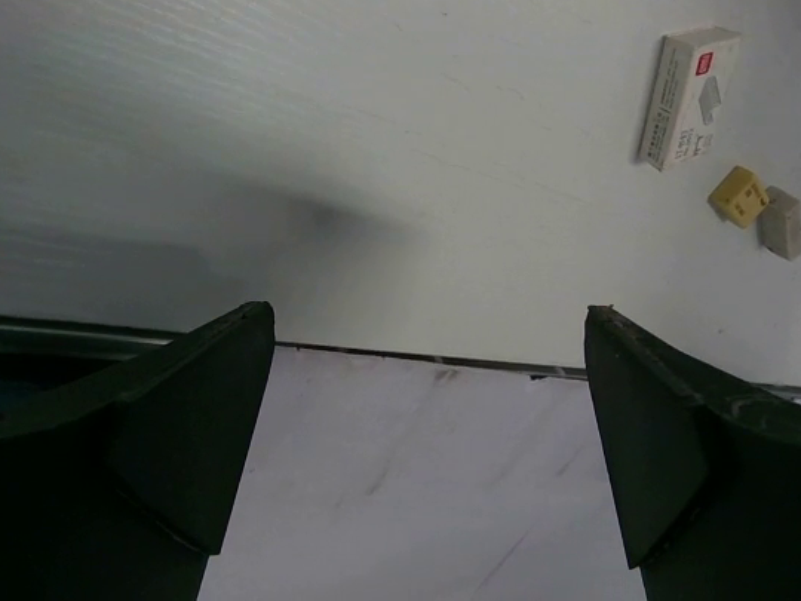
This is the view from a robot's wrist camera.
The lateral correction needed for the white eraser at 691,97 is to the right.
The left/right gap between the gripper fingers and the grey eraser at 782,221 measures 19.8 centimeters right.
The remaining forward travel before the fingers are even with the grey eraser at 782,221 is 14.4 centimeters.
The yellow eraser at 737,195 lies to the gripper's right.
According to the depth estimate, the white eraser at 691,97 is 23.5 centimeters from the camera.
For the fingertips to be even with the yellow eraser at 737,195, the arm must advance 13.3 centimeters.
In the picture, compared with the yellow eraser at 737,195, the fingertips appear lower.
